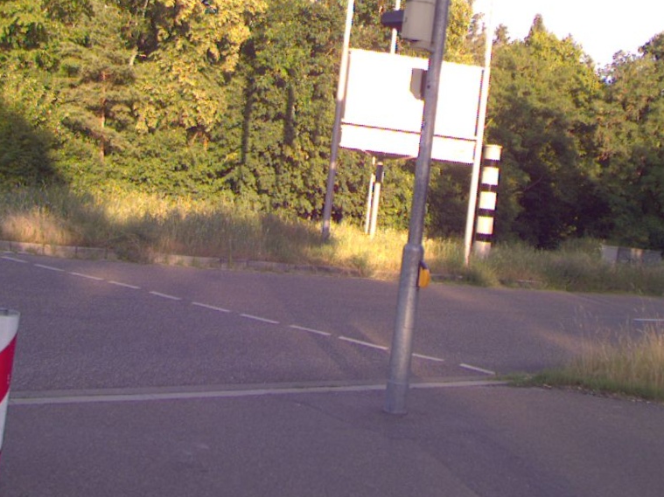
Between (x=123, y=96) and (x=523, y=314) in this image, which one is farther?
(x=123, y=96)

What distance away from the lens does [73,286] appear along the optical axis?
10.6 meters

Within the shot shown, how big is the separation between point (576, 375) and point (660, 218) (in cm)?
6066

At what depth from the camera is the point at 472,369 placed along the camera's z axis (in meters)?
8.88

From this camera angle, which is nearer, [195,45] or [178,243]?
[178,243]

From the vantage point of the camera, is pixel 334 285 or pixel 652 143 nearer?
pixel 334 285

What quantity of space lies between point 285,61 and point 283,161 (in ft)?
14.4

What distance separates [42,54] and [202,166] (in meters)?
10.0

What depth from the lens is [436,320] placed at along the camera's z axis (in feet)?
41.0

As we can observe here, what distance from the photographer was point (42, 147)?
36120 mm

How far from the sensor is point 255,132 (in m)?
40.2

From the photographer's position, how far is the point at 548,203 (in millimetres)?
66016

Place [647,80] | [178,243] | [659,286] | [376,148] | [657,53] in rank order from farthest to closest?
[657,53], [647,80], [659,286], [376,148], [178,243]

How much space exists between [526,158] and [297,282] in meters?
55.4

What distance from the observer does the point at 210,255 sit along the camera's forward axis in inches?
602

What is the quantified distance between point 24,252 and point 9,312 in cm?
523

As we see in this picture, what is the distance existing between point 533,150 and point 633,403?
6011cm

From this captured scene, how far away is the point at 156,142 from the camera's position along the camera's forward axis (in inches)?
1503

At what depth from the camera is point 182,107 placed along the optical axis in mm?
39255

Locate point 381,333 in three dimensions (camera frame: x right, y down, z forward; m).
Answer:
(0.59, 0.97, 10.46)

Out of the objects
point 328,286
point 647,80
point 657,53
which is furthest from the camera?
point 657,53

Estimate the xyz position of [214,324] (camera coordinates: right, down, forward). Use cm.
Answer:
(-129, 79, 947)

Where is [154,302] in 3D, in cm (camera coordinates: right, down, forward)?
(-213, 62, 1029)
